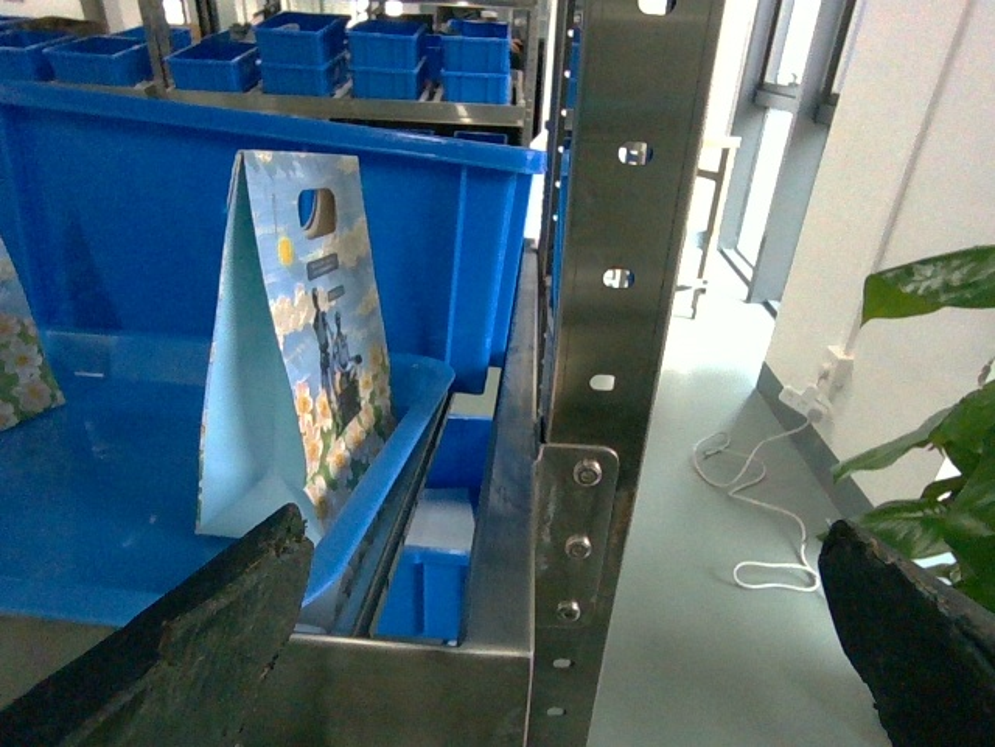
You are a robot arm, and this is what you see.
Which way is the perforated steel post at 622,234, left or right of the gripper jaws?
right
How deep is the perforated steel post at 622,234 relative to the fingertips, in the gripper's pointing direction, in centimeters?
17.0
